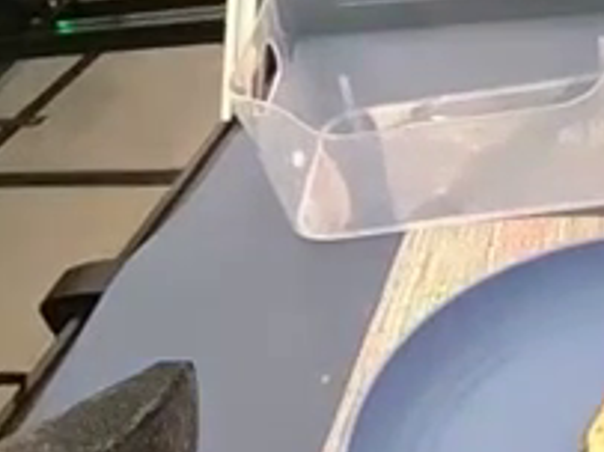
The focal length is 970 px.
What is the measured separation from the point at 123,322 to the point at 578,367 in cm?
20.5

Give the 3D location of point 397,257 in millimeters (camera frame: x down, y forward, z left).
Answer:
(14, 415, -42)

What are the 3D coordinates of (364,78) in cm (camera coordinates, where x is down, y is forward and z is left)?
(-8.3, 54.5, -3.7)

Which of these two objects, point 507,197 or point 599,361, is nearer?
point 599,361

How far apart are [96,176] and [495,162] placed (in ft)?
7.099

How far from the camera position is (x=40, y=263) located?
2.213 m

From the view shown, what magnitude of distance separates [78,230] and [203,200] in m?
1.853

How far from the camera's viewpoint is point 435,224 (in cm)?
42.5

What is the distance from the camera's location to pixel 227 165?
52.2 centimetres

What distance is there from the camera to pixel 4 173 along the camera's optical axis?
2.635 meters

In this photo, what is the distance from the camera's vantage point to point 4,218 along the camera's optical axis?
7.969 ft

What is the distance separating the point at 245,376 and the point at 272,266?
0.069m

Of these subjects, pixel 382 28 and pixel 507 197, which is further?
pixel 382 28

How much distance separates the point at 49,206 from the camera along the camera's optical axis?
7.967 ft

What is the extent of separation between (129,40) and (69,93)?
92.58 inches

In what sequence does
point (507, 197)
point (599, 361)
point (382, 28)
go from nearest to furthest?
point (599, 361) < point (507, 197) < point (382, 28)

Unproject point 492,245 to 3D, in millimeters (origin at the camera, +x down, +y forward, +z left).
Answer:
(8, 403, -82)

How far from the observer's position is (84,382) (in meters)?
0.404

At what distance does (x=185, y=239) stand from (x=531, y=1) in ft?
0.756

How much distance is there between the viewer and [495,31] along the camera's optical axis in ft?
1.764

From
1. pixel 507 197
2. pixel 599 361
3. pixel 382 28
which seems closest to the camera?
pixel 599 361

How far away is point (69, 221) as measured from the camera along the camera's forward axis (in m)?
2.331
